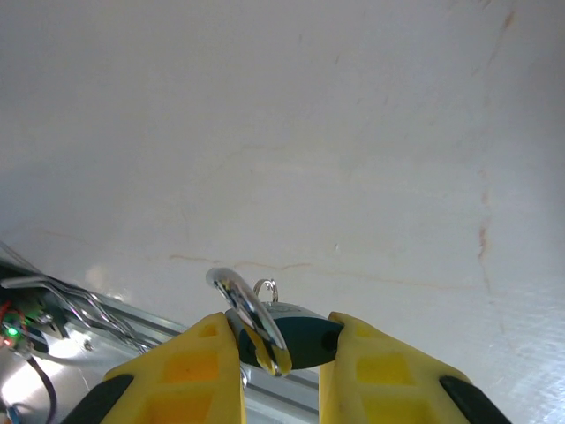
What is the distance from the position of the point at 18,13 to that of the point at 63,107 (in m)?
0.047

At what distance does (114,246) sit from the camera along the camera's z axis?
24.2 centimetres

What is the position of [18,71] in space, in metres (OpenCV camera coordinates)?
(-0.150, -0.080, 0.196)

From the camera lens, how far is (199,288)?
0.224 metres

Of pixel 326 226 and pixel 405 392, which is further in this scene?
pixel 326 226

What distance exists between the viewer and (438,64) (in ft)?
0.367

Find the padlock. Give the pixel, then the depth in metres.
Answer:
(296, 343), 0.083 metres

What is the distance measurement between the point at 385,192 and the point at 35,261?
314 millimetres

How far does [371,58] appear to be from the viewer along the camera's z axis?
0.391 feet

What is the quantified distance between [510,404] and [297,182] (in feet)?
0.486

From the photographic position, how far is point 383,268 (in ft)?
0.519

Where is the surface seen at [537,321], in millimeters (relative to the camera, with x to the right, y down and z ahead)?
(104, 44, 140)

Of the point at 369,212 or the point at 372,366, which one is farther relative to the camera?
the point at 369,212

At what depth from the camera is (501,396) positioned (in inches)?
6.50

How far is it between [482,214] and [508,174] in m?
0.017

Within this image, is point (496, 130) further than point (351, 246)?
No

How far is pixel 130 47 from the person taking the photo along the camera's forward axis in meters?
0.157

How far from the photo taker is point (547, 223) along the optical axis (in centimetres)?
12.1
